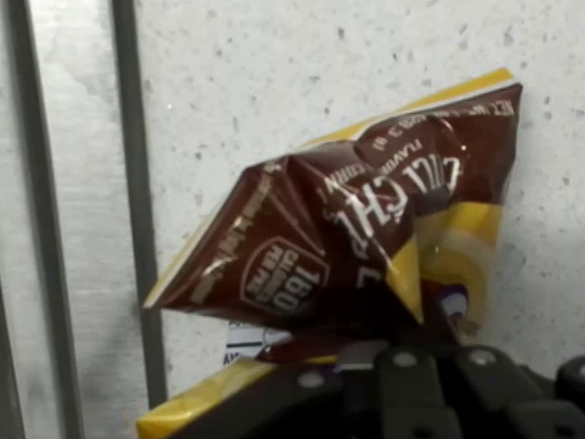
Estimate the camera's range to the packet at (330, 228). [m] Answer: Along the camera's viewing axis, the packet at (330, 228) is 0.149m out.
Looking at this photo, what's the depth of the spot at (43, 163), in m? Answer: The camera depth at the spot at (43, 163) is 0.202m.
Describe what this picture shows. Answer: Crinkled brown and yellow snack packaging lies on a pale speckled surface beside metal strips, with dark gripper parts at the bottom edge.
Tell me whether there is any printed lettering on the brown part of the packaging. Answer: Yes, in white.
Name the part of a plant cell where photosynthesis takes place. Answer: The chloroplast.
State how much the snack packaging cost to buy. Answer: I can't tell its price from the photo.
